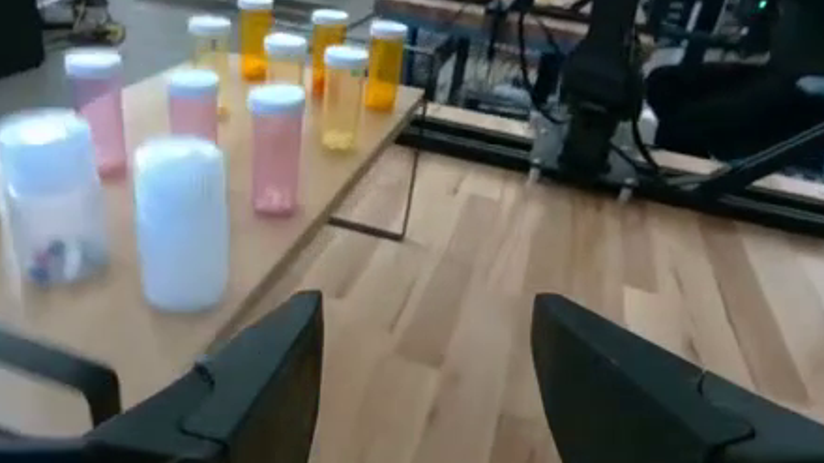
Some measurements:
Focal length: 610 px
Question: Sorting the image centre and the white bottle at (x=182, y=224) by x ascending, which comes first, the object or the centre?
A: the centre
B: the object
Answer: B: the object

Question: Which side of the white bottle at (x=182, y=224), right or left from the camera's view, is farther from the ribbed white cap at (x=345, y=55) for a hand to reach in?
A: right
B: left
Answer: B: left

